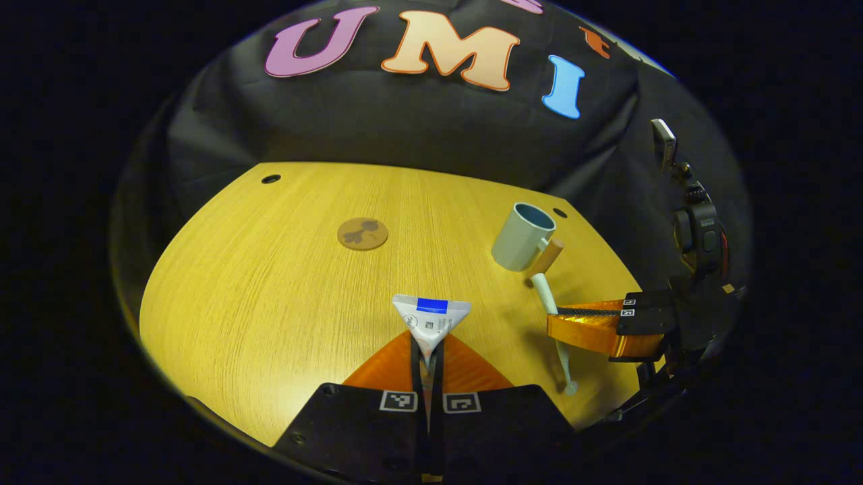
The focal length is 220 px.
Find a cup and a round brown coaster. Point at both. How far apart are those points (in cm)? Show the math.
Cup: at (520, 236), depth ≈ 30.6 cm
Round brown coaster: at (363, 234), depth ≈ 34.3 cm
Offset across the image ≈ 24.8 cm
Depth offset = 34.3 - 30.6 = 3.7 cm
Total distance = sqrt(offset across the image^2 + depth offset^2) = sqrt(24.8^2 + 3.7^2) = 25.1 cm
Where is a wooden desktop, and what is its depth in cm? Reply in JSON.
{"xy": [270, 269], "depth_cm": 24.1}
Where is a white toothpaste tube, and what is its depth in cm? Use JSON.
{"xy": [431, 322], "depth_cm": 12.7}
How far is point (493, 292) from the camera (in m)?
0.304
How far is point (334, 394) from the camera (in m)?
0.060
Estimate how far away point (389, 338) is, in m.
0.217
